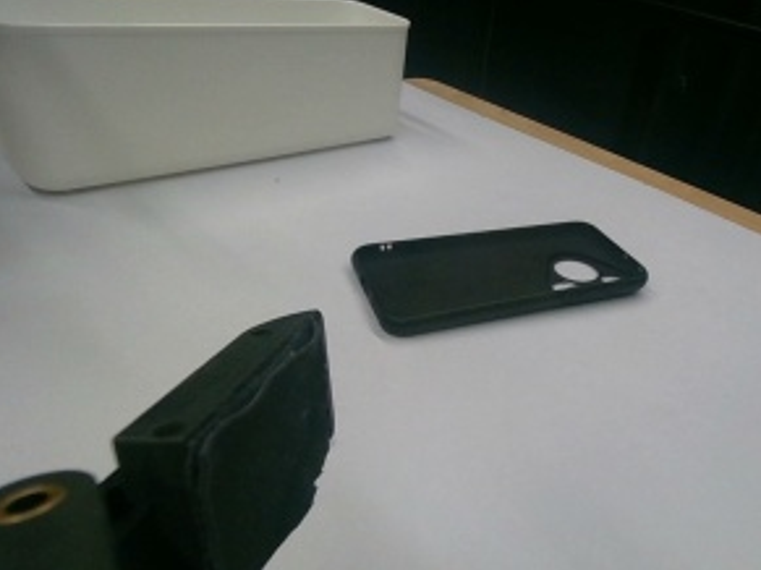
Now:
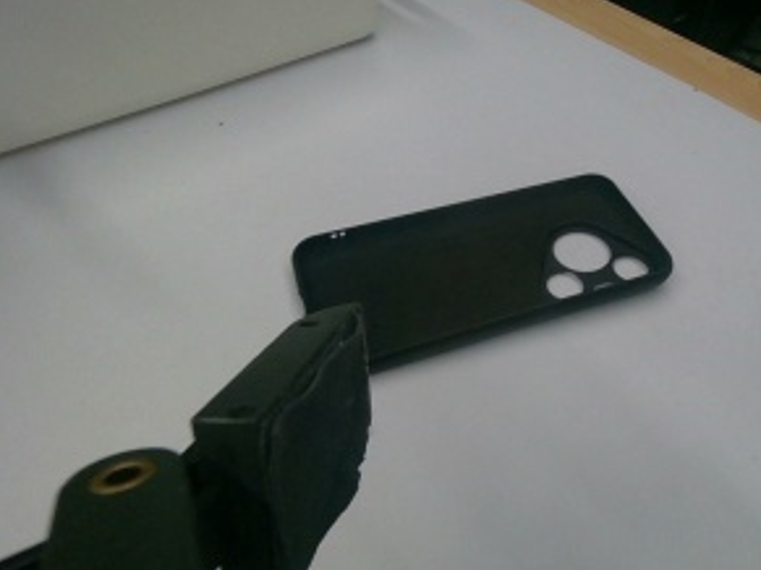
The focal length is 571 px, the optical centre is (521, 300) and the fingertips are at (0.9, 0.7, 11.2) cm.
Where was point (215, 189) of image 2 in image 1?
[278, 216]
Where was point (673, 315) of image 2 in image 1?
[649, 312]
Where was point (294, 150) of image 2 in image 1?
[339, 197]
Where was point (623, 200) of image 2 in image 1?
[605, 237]
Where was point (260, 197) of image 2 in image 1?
[315, 223]
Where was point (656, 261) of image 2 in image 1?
[634, 274]
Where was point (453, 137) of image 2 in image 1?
[465, 197]
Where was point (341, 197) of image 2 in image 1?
[382, 226]
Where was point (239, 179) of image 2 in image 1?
[296, 212]
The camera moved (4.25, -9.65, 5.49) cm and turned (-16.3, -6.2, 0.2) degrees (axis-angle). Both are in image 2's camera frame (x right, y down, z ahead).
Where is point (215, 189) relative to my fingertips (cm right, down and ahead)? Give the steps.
Match in image 1: (278, 216)
Lens distortion: small
Without the rotation = (278, 216) rotated by (16.3, 6.2, -0.2) degrees = (330, 46)
Parallax in y = 46 − 189 = -143 px
Pixels from centre = 46 − 300 = -254 px
Depth = (focal length × move down − pixels from centre × move ahead) ÷ parallax = (571 × (-9.65) − (-254) × 5.49) ÷ (-143) = (-5510.15 − (-1394.46)) ÷ (-143) = -4115.69 ÷ (-143) = 28.8 cm
Right of the camera ≈ -15.6 cm
Down from the camera ≈ -5.6 cm
From the fingertips = (right, down, depth) − fingertips = (-15.6, -5.6, 28.8) − (0.9, 0.7, 11.2) = (-16.5, -6.3, 17.6) cm
Between the fingers? no
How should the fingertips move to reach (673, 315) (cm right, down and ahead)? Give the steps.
Match in image 1: (649, 312)
Lens distortion: small
Without the rotation = (649, 312) rotated by (16.3, 6.2, -0.2) degrees = (722, 143)
Parallax in y = 143 − 315 = -172 px
Pixels from centre = 143 − 300 = -157 px
Depth = (focal length × move down − pixels from centre × move ahead) ÷ parallax = (571 × (-9.65) − (-157) × 5.49) ÷ (-172) = (-5510.15 − (-861.93)) ÷ (-172) = -4648.22 ÷ (-172) = 27.0 cm
Right of the camera = (x − centre x) × depth ÷ focal length = (673 − 521) × 27.0 ÷ 571 = 7.2 cm
Down from the camera = (y − centre y) × depth ÷ focal length = (315 − 300) × 27.0 ÷ 571 = 0.7 cm
From the fingertips = (right, down, depth) − fingertips = (7.2, 0.7, 27.0) − (0.9, 0.7, 11.2) = (6.3, 0.0, 15.8) cm
Between the fingers? no
